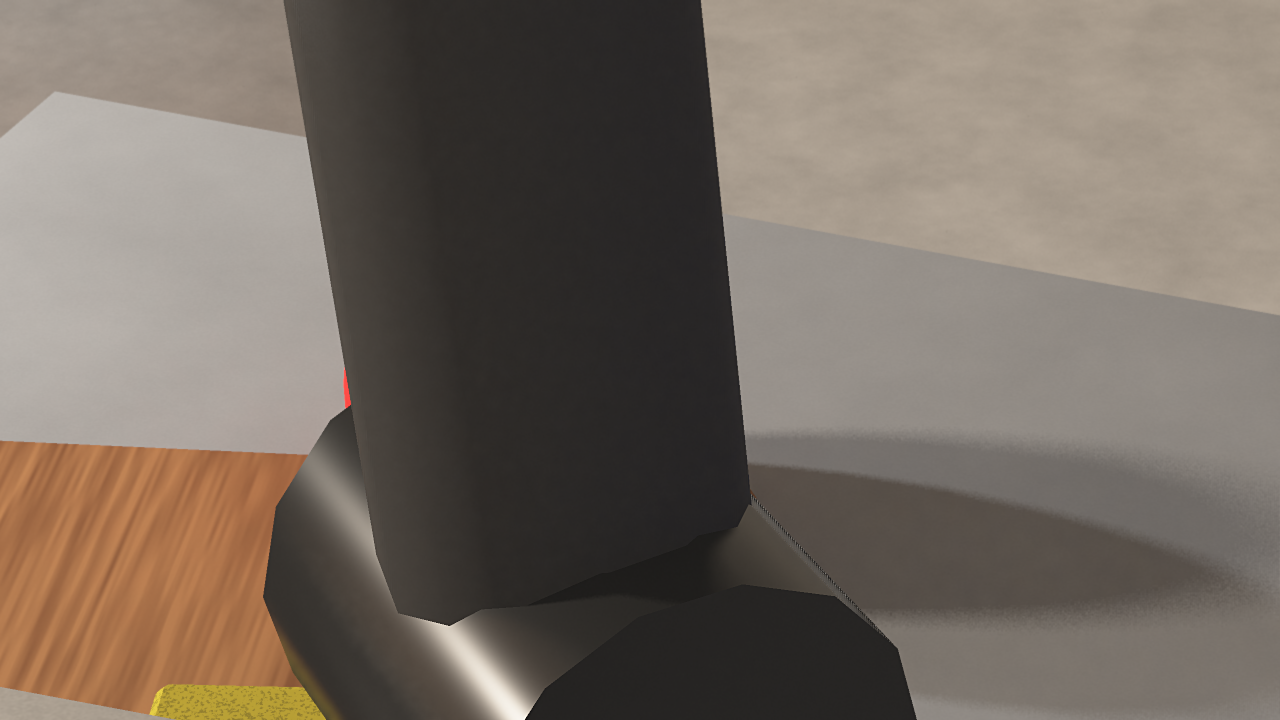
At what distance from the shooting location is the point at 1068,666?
2.881 ft

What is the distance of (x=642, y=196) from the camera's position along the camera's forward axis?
58.1cm

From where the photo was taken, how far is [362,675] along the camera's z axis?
25.26 inches

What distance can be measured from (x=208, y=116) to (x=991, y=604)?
1645 millimetres

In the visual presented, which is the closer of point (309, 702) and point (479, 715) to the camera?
point (479, 715)

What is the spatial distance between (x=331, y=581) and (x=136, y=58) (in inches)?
76.68

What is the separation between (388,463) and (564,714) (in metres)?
0.049

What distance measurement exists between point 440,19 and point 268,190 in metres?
0.527

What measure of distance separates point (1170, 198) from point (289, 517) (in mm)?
1746

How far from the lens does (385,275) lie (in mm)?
588

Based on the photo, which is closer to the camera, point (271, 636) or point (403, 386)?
point (403, 386)

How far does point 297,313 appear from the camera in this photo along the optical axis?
102.1 cm

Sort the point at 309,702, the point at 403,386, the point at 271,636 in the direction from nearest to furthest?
1. the point at 403,386
2. the point at 309,702
3. the point at 271,636

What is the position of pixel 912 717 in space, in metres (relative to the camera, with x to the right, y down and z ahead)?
(0.045, 0.058, 0.638)

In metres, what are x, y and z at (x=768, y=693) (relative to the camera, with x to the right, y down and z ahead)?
(0.020, 0.053, 0.621)

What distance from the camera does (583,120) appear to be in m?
0.569

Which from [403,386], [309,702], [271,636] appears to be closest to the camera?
[403,386]

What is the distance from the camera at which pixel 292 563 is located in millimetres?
665

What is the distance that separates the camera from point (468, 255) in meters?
0.578

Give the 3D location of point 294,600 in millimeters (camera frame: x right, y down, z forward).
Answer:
(-59, 41, 666)

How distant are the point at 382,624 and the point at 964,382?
0.370 metres

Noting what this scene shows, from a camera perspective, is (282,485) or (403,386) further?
(282,485)

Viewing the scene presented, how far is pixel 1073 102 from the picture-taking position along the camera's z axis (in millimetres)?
2475
